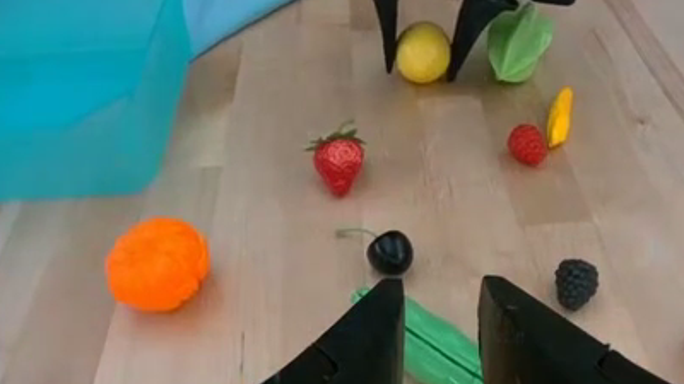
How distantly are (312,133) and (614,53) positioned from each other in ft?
0.837

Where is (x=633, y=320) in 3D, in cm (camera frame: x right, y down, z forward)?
(15.2, 6.7, 27.3)

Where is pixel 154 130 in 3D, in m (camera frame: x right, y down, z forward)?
(-0.123, -0.040, 0.381)

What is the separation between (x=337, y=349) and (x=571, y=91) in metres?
0.387

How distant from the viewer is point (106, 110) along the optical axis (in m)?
0.435

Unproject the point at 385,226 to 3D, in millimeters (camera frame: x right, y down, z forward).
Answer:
(27, 21, 334)

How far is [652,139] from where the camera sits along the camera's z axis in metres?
0.364

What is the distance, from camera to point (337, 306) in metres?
0.299

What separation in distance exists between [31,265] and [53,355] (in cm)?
6.8

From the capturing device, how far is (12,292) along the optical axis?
1.074ft

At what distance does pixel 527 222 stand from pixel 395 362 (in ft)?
0.872

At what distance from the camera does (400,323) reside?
0.287 feet

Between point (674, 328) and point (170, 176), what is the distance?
1.037 ft

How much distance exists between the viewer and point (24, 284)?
33.0cm

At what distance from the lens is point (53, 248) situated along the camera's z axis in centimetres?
34.7

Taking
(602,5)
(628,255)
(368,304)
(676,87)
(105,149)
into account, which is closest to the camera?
(368,304)

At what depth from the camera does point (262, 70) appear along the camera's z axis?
454 millimetres

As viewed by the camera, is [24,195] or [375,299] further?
[24,195]

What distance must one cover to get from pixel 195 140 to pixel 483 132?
0.665 ft

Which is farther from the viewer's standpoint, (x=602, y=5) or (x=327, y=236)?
(x=602, y=5)

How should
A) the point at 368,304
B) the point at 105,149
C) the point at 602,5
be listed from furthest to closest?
the point at 602,5 > the point at 105,149 > the point at 368,304

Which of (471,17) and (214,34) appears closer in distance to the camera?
(471,17)

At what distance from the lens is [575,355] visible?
0.069 m
